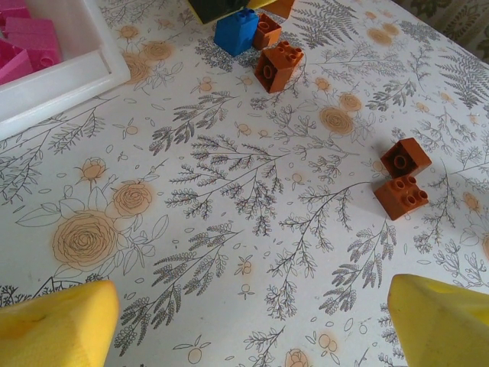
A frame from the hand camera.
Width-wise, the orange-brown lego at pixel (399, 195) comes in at 35 millimeters.
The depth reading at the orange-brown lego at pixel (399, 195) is 261 millimeters.
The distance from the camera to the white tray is 225 millimeters.
